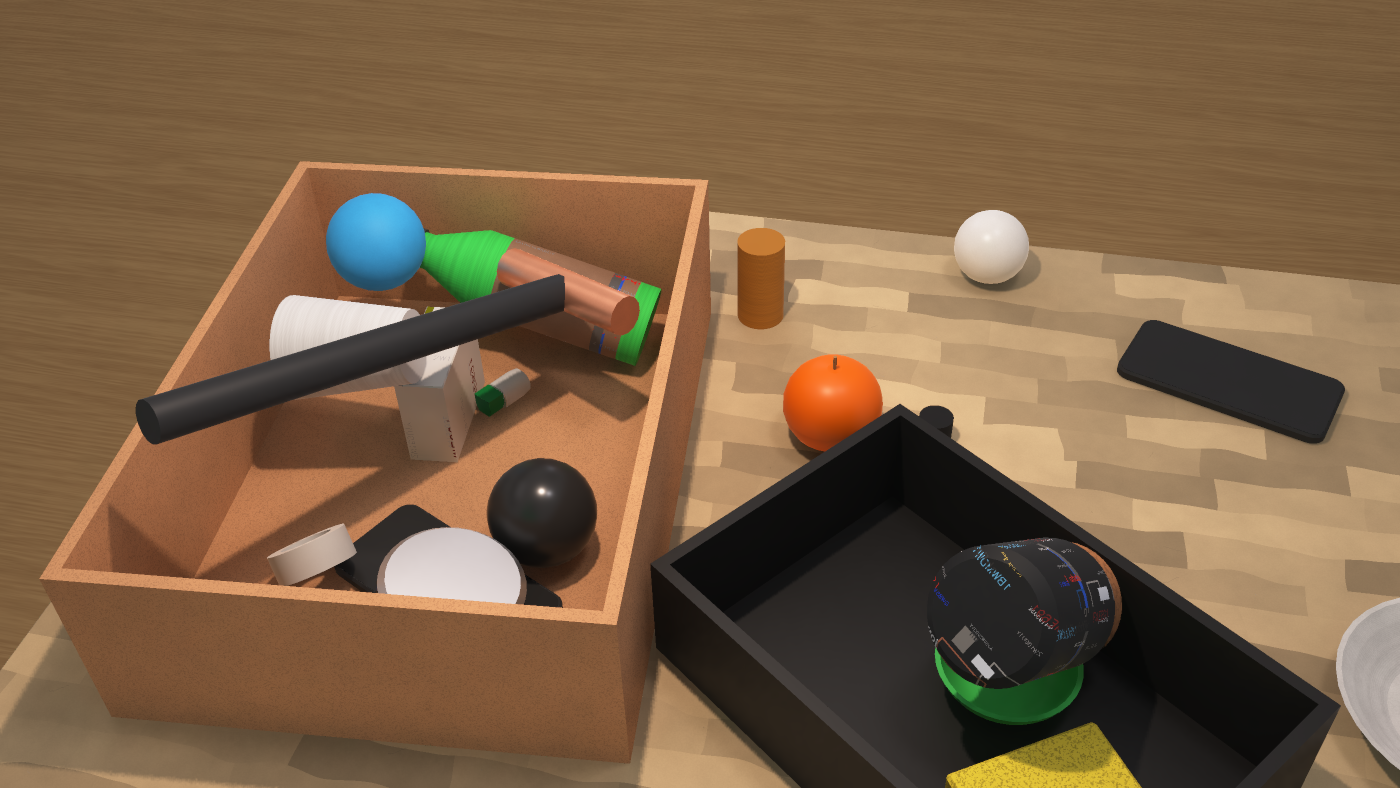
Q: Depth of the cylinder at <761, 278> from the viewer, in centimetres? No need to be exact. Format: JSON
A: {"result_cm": 100}
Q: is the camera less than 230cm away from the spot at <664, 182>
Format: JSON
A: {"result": true}
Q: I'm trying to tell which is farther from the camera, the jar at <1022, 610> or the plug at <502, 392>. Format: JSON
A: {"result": "plug"}
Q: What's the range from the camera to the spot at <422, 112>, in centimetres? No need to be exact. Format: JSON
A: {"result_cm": 273}
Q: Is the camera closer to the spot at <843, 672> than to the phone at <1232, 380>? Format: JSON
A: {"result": true}
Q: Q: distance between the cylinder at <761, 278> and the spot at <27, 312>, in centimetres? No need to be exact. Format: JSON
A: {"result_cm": 172}
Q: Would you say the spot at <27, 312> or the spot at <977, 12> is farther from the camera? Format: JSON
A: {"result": "spot at <977, 12>"}
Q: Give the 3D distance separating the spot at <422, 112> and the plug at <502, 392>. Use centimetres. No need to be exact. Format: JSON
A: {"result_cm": 191}
